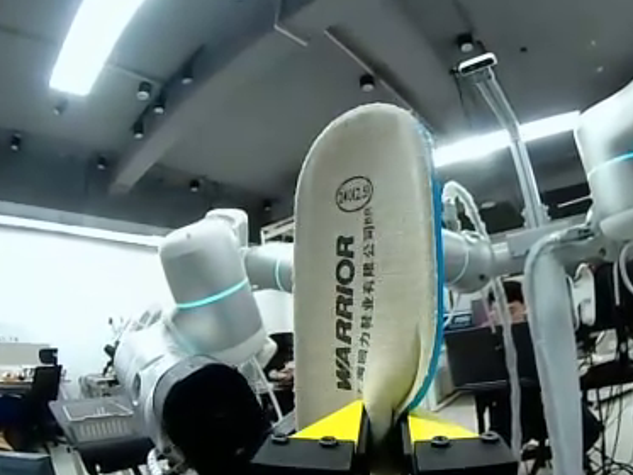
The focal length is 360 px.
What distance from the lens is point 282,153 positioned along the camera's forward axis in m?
4.481

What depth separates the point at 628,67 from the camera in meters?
2.483

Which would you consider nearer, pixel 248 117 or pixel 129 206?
pixel 248 117

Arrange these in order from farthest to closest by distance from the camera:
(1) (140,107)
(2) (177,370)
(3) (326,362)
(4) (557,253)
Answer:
1. (1) (140,107)
2. (4) (557,253)
3. (2) (177,370)
4. (3) (326,362)

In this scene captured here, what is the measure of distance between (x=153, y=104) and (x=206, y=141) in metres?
0.991

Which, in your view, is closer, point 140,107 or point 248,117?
point 140,107

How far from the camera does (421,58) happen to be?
2996mm

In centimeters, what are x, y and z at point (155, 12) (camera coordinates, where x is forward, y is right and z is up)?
(226.4, -138.3, 180.6)

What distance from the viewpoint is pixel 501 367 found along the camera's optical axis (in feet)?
3.539

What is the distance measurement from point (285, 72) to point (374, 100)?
102.1 centimetres

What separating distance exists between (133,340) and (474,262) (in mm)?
694

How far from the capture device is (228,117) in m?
3.761

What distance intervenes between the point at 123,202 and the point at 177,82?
2.035 m

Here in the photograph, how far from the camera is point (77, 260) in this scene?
3.925 m

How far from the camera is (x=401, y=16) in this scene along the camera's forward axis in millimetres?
2523

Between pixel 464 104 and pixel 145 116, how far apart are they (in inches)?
136.90

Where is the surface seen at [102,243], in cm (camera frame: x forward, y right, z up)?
(423.8, -291.4, 0.0)

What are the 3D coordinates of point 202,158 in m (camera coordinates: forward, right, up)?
(4.418, -1.489, 1.024)

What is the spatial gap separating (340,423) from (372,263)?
0.052 metres

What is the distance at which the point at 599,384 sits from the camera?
86.5cm

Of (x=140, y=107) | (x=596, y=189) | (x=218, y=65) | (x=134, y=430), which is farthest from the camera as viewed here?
(x=140, y=107)

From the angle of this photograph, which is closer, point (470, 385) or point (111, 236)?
point (470, 385)

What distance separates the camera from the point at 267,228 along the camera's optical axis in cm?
543.3
